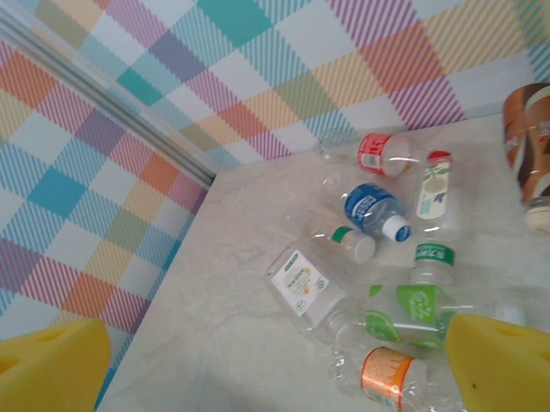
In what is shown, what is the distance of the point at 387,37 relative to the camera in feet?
1.422

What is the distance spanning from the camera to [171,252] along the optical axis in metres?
0.919

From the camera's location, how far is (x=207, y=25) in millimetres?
522

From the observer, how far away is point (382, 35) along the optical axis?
0.433 m

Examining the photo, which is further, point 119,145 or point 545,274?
point 119,145

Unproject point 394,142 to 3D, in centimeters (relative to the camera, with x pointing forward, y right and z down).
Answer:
(47.8, 17.5, -9.3)

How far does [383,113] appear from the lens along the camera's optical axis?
1.798ft

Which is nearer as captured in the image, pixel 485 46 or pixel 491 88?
pixel 485 46

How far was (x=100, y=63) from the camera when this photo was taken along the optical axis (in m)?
0.710

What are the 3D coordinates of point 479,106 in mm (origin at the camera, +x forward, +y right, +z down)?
(469, 292, -142)

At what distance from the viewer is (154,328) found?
29.09 inches

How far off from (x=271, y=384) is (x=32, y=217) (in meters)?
0.604

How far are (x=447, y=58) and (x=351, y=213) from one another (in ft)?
0.760

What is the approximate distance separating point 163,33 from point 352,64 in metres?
0.325

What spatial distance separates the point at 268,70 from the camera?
56.0 cm

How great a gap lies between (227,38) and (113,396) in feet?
2.420

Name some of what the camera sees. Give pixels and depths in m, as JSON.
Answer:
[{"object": "white-labelled", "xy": [301, 281], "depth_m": 0.461}]
